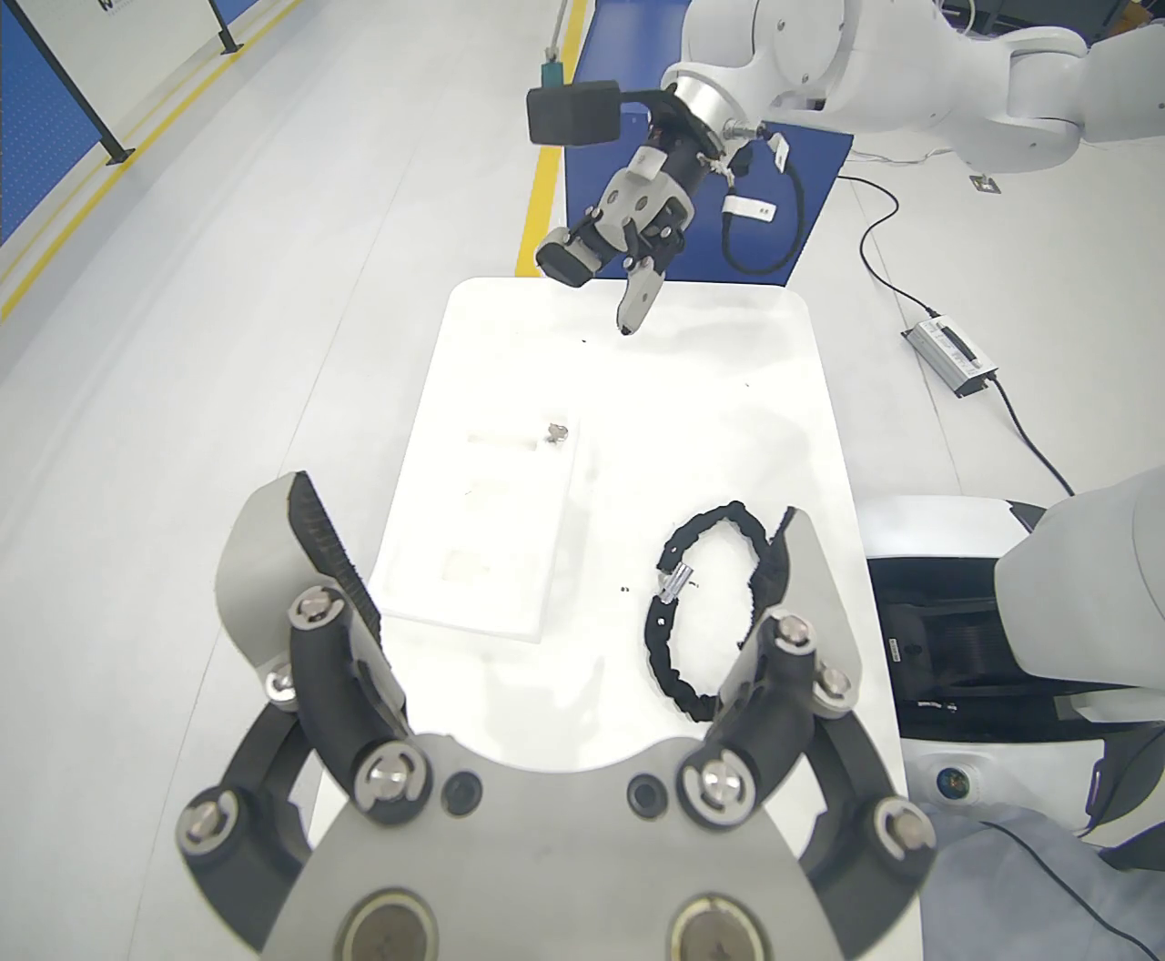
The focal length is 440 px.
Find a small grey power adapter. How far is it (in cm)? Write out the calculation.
Location: (936, 338)
Edges: (922, 321), (983, 388)
Size in pixels = √((983 - 922)² + (388 - 321)²) = 91 px
Actual size ≈ 28.7 cm
Distance from the camera = focal length · actual size / size in pixels = 440 · 28.7 / 91 = 138.8 cm
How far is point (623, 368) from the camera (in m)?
0.66
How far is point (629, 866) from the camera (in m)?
0.05
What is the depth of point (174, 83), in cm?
263.4
